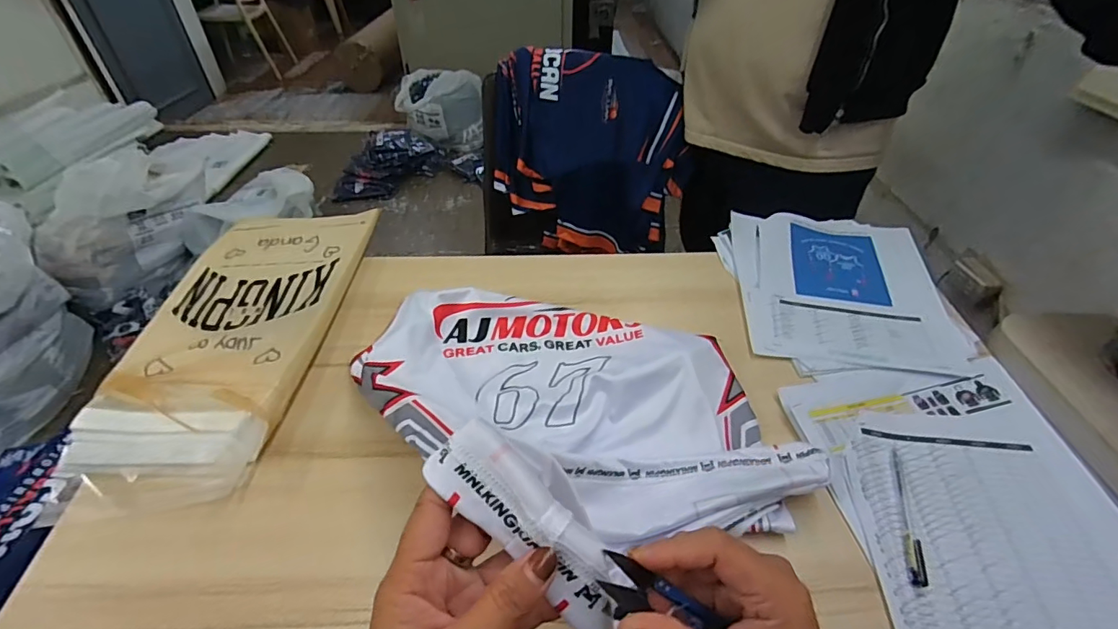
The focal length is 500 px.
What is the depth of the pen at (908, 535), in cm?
46.7
